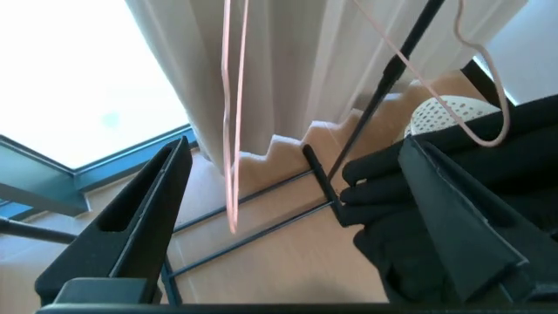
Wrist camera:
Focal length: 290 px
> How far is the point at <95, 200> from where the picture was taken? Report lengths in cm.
Its depth is about 121.8 cm.
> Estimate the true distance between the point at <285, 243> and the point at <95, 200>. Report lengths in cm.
Straight line: 83.6 cm.
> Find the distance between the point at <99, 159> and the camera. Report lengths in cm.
The point at <99, 159> sits about 124.7 cm away.
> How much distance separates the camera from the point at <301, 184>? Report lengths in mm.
Depth: 1249 mm.
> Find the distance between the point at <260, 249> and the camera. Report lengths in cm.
I'd say 114.4 cm.
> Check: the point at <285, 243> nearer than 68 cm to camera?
No.
